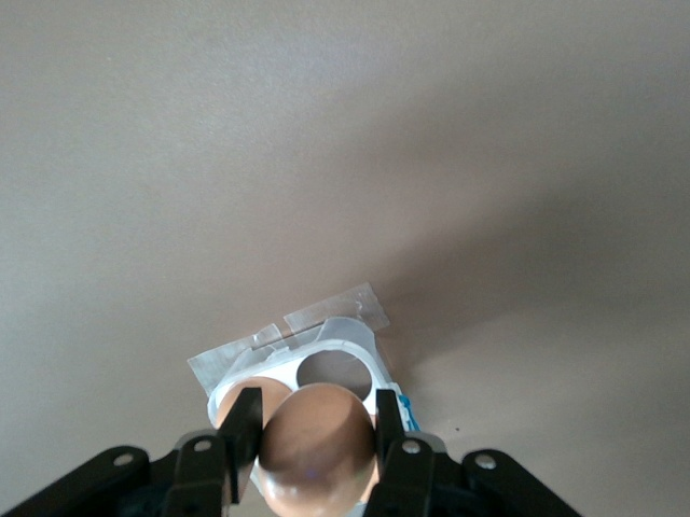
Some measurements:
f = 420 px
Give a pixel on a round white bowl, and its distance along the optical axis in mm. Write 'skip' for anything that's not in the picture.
skip
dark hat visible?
no
the depth at the spot at (657,317)? (Unit: mm)
approximately 235 millimetres
